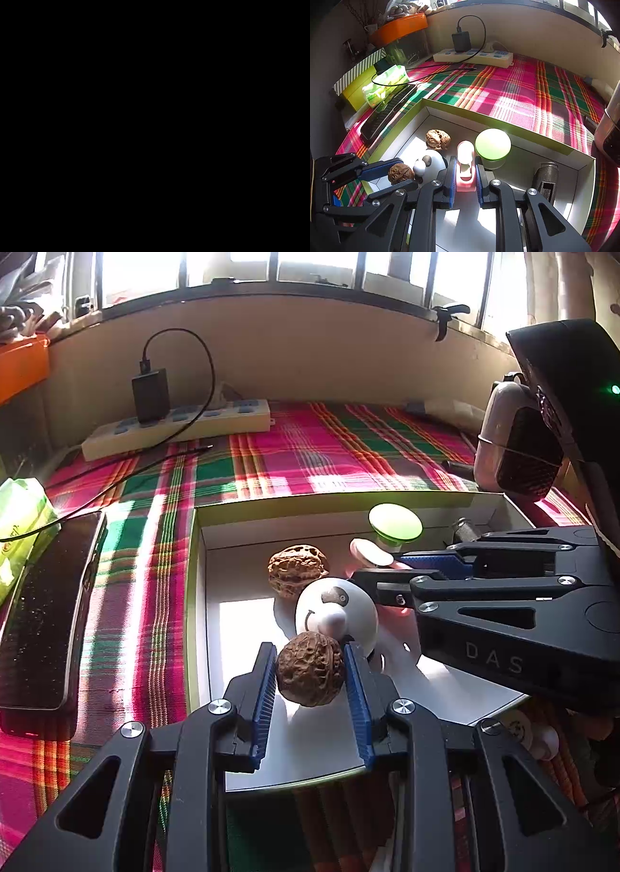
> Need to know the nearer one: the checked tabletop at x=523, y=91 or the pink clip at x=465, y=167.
the pink clip
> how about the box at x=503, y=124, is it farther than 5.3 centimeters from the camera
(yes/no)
yes
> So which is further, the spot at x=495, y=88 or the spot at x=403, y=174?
the spot at x=495, y=88
